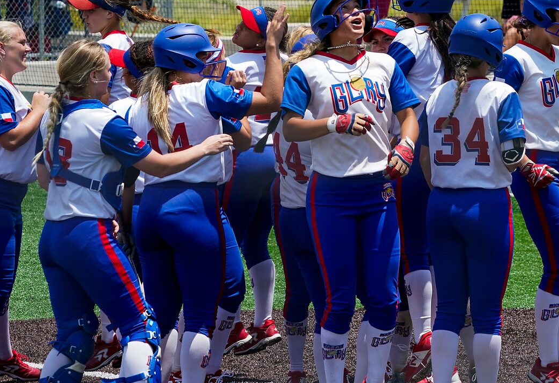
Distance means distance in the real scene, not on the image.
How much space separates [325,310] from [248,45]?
3.04m

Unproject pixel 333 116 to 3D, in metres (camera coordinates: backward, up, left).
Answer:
(-8.24, 0.34, -0.25)

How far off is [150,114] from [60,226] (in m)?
0.74

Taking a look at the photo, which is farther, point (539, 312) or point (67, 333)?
point (539, 312)

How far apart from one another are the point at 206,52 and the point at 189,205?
0.78 meters

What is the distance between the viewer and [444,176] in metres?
8.76

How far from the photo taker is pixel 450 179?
871 cm

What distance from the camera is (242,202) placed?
37.0 ft

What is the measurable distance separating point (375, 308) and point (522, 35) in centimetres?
282

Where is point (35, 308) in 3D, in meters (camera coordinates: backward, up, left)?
(-14.29, -0.92, 1.93)

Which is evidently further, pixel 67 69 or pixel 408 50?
pixel 408 50

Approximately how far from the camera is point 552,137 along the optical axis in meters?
9.88

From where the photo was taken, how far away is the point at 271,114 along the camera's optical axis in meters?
12.5

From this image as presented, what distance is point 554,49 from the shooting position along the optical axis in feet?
33.4

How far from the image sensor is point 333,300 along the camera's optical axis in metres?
8.60

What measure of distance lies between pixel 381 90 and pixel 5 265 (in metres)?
2.67

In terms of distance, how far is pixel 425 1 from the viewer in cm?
1030

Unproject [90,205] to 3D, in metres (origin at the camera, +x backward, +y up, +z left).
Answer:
(-8.15, -0.06, 0.85)

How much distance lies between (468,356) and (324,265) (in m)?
2.02

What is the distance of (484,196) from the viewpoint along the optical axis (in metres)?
8.63

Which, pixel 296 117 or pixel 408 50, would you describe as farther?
pixel 408 50
